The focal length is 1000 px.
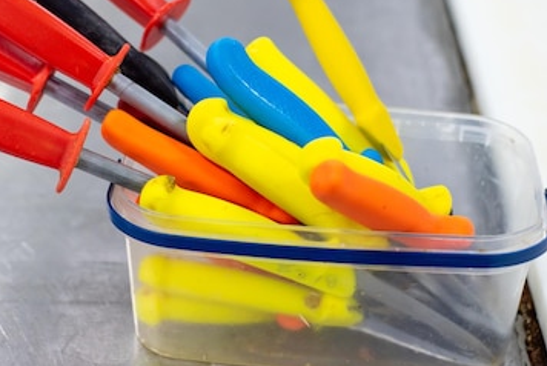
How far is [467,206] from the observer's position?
0.55 metres

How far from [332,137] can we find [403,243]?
0.05m

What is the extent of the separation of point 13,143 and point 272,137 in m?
0.11

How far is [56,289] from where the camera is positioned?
511mm

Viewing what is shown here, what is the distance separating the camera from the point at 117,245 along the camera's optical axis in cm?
54

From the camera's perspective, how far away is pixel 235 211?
0.42m

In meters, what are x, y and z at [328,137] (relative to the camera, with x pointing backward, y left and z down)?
(-0.41, -0.02, -0.02)

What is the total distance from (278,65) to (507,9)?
0.30 m

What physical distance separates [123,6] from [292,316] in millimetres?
173

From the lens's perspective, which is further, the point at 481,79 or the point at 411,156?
the point at 481,79

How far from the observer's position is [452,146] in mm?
549

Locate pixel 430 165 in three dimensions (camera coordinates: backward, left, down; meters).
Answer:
(-0.55, -0.09, -0.01)

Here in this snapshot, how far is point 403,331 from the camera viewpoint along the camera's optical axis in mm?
462

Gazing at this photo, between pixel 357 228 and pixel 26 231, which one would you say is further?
pixel 26 231

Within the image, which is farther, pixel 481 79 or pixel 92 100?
pixel 481 79

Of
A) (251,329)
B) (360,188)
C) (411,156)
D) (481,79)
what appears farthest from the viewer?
(481,79)

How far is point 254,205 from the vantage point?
44 centimetres

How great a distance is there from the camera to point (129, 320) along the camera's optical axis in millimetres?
497

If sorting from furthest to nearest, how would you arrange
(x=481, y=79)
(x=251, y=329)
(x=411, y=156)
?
(x=481, y=79) → (x=411, y=156) → (x=251, y=329)

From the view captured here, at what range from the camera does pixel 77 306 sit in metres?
0.50

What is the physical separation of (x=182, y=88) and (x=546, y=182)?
237 millimetres

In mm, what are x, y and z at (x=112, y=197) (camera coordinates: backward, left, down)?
(-429, 70, 6)

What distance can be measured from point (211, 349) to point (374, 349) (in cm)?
8
